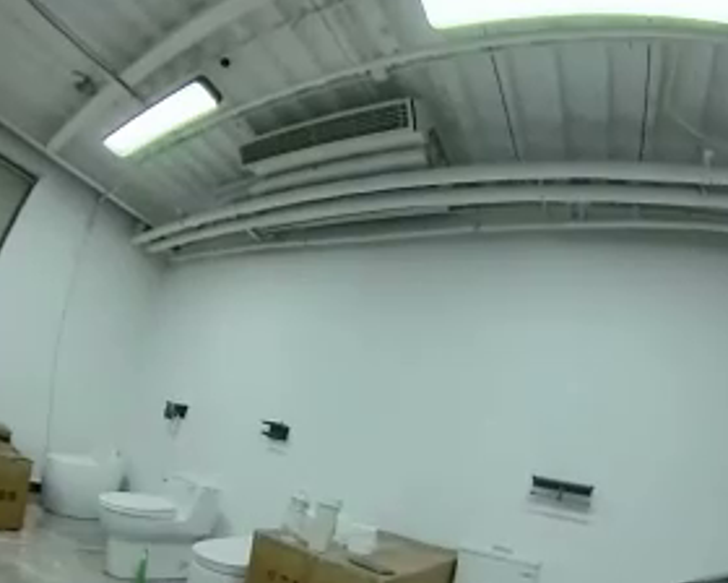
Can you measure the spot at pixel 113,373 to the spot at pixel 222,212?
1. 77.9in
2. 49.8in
1
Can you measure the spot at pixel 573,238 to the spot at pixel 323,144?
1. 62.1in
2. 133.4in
1
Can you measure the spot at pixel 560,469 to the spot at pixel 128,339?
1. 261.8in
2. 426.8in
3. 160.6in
3
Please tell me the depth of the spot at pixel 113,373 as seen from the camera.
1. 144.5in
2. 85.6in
1
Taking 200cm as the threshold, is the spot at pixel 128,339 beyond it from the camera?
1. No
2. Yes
2
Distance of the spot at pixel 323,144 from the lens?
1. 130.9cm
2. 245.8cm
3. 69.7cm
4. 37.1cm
2
